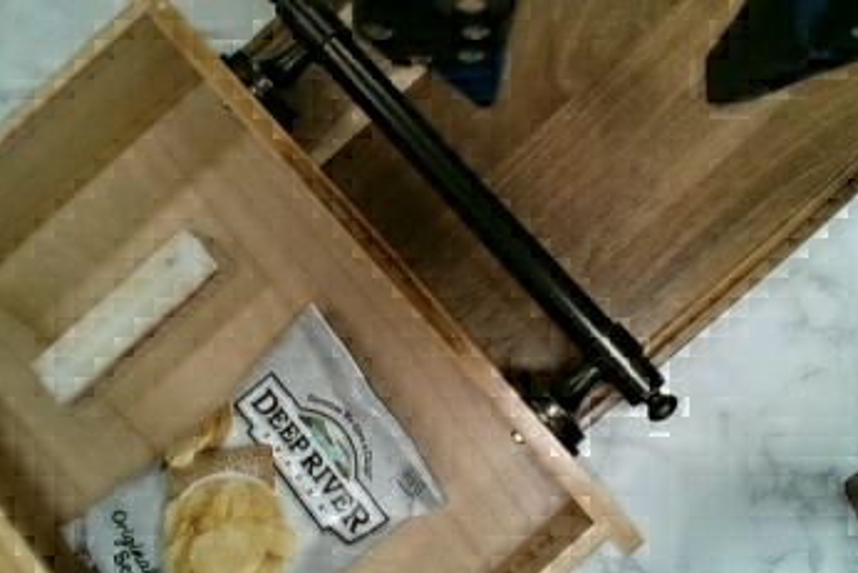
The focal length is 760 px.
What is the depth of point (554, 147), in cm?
44.9
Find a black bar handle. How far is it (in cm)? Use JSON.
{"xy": [474, 212], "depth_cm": 38.0}
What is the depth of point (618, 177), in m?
0.44
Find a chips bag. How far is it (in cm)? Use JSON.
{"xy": [276, 484], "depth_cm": 39.8}
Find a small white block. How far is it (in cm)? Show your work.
Pixel: (127, 316)
Edges: (46, 386), (204, 246)
Size in pixels = √((204 − 46)² + (386 − 246)²) = 211 px
Physical size ≈ 11.3 cm
Distance from the camera = focal length × physical size ÷ size in pixels = 760 × 11.3 ÷ 211 = 40.7 cm
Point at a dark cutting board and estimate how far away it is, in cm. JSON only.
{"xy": [685, 187], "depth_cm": 43.9}
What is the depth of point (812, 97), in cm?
43.4
